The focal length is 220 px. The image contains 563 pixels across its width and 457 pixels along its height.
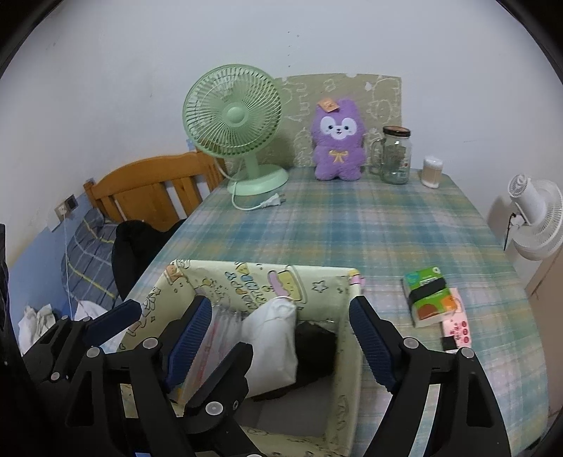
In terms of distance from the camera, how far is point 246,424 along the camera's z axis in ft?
0.51

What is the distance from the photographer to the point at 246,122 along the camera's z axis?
0.39 meters

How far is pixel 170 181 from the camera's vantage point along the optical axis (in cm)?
74.8

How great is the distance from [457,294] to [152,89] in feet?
3.15

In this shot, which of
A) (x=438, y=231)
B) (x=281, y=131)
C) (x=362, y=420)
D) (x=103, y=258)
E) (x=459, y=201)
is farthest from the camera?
(x=103, y=258)

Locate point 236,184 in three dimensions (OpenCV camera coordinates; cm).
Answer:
(-11.6, -15.5, 55.6)

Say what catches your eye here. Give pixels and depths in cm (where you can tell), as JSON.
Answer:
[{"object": "white pouch", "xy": [274, 345], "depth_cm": 16.0}, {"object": "purple plush bunny", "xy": [338, 141], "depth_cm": 46.8}, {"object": "clear zip bag", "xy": [215, 338]}, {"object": "yellow cartoon-print fabric bin", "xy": [327, 285], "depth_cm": 18.6}, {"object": "green tissue pack", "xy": [429, 295], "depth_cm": 20.8}]

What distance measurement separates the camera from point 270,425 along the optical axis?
0.497 ft

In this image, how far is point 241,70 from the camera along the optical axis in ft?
1.06

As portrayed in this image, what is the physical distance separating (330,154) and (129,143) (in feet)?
2.59

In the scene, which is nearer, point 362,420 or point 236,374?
point 236,374

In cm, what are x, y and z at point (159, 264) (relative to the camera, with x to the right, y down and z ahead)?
(-23.5, 4.4, 37.5)

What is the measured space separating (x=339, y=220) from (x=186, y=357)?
36.4 cm

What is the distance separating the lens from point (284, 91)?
0.49 m

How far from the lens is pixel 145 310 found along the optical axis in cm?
17.4

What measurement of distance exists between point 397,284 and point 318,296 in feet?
0.47

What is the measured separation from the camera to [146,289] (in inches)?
12.84

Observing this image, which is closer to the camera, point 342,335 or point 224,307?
point 342,335
